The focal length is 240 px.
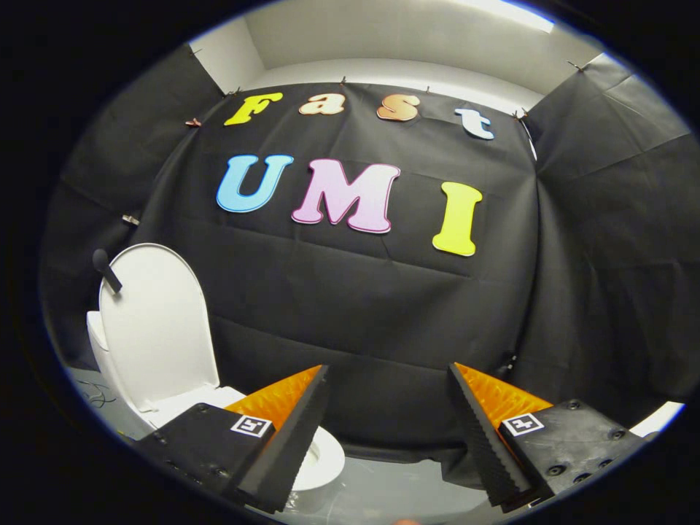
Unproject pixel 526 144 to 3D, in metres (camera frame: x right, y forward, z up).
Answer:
(0.773, 0.750, 0.653)

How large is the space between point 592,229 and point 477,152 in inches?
22.85

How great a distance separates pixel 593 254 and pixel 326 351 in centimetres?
93.6

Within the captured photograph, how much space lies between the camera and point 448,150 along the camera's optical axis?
805 millimetres

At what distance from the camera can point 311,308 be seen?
740 mm

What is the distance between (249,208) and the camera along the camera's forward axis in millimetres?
853

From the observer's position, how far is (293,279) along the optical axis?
0.77 metres

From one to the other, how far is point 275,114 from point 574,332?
1.66 meters

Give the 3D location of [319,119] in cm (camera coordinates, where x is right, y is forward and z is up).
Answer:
(-17.9, 93.0, 76.2)

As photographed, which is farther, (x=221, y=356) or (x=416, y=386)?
(x=221, y=356)

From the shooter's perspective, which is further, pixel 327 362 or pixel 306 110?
pixel 306 110

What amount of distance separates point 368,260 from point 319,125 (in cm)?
76.7

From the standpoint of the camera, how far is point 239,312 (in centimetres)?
77.1

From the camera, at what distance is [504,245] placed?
70.6cm

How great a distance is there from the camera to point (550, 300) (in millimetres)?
586

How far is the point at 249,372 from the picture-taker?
72.0cm

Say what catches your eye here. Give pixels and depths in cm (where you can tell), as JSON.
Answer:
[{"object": "toilet", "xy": [138, 393]}, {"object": "small square black-and-white marker", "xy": [252, 426]}, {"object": "booth wall", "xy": [371, 321], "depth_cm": 70.8}, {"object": "white tank", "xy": [95, 335]}]

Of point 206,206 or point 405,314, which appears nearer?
point 405,314
